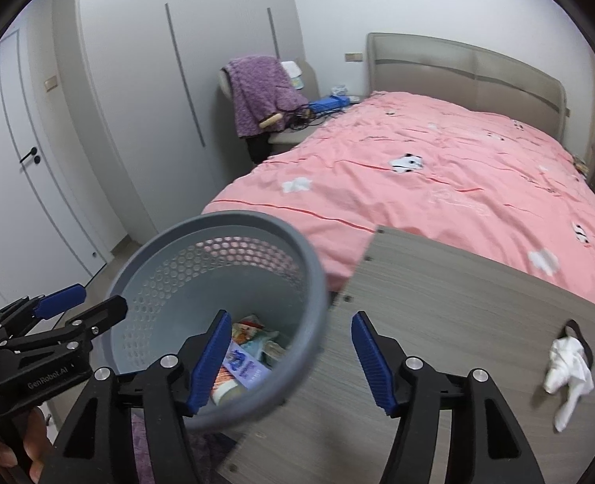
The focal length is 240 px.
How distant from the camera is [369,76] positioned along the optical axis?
1.66 meters

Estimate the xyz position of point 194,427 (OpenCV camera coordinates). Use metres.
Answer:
(-0.073, 0.130, 0.122)

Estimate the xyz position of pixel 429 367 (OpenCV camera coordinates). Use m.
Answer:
(0.047, 0.043, 0.068)

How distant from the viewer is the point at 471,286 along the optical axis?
0.20 metres

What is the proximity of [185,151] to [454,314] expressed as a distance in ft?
4.54

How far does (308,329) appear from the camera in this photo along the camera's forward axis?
0.18 metres

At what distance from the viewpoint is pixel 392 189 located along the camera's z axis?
481 mm

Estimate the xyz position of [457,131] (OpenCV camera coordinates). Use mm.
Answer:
(711, -498, 820)

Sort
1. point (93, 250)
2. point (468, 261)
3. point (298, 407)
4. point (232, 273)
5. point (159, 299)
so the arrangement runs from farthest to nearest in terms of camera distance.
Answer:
point (93, 250) > point (232, 273) > point (159, 299) > point (468, 261) > point (298, 407)

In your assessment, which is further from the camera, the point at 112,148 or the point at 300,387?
the point at 112,148

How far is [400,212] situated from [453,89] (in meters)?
1.81

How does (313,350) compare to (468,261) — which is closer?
(313,350)

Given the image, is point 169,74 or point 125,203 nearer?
point 169,74

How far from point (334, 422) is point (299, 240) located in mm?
172

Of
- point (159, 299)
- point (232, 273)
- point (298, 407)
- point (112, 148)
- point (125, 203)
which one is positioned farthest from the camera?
point (125, 203)

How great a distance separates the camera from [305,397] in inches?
6.22

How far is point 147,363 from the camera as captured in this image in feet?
0.78

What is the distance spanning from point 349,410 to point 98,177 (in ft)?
5.63

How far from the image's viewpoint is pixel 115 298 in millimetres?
126

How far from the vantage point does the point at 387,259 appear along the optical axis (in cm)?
24.9

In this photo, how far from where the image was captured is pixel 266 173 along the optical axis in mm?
630

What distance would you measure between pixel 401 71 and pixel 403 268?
6.691 feet

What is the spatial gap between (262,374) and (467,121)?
1494mm
